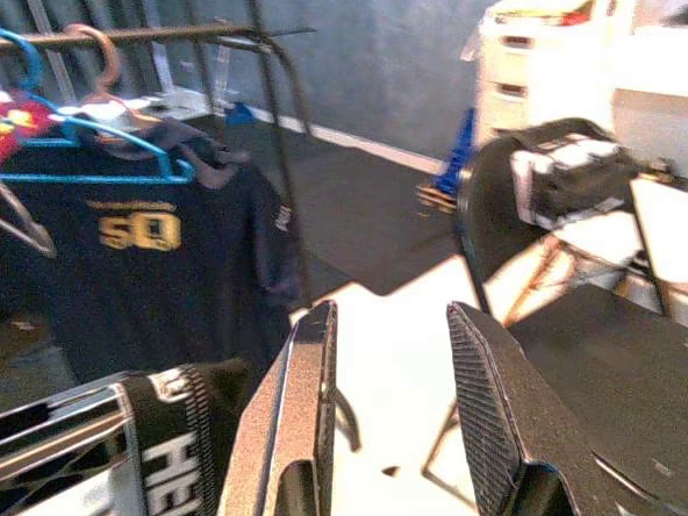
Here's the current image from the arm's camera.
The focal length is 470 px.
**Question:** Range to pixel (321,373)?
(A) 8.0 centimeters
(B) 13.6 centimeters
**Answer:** A

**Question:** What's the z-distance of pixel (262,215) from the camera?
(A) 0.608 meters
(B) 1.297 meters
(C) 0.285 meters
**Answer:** A

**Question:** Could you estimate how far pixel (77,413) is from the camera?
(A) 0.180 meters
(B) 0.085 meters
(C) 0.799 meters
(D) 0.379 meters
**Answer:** A

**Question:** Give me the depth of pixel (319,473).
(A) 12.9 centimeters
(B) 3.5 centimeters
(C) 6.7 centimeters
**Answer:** C

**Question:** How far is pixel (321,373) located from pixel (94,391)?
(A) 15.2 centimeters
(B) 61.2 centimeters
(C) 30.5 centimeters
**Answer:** A

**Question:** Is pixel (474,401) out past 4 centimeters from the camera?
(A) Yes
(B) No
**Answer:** A

